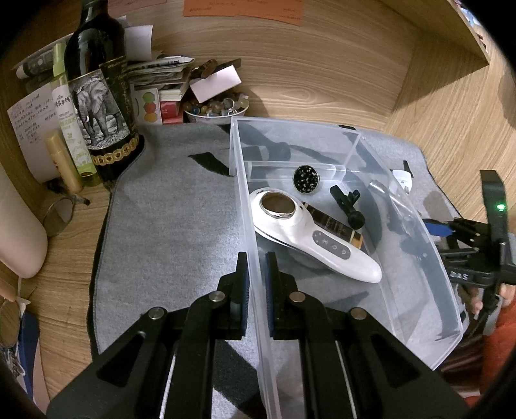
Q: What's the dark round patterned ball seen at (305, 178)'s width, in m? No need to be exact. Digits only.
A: 0.03
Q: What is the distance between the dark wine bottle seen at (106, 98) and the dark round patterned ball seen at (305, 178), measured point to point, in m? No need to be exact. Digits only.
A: 0.23
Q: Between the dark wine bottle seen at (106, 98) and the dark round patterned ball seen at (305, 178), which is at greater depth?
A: dark round patterned ball
